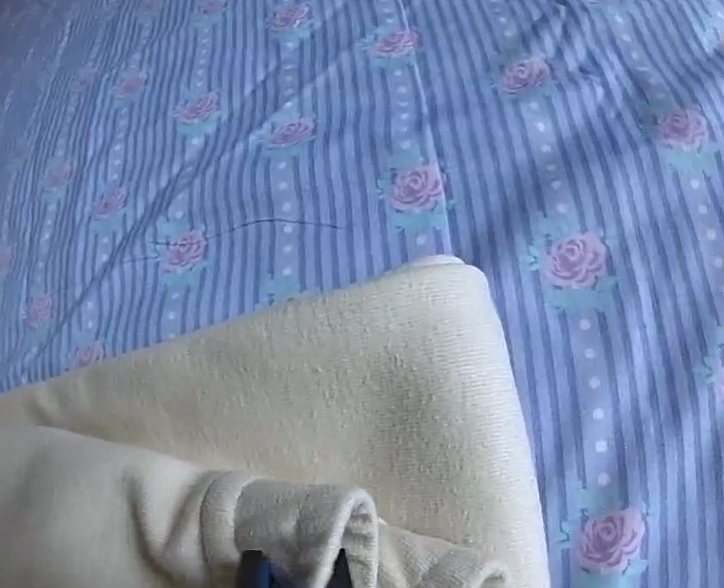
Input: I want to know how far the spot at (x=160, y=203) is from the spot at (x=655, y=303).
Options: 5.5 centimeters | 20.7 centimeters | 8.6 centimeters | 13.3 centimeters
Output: 20.7 centimeters
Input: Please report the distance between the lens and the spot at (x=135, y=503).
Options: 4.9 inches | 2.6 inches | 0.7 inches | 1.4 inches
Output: 4.9 inches
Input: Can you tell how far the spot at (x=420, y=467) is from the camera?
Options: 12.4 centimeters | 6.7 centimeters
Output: 12.4 centimeters
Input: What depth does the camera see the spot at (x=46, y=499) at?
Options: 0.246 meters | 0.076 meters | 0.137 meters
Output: 0.137 meters
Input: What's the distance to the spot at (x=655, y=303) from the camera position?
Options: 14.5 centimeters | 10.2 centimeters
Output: 14.5 centimeters
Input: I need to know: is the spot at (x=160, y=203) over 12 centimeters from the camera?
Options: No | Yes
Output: Yes
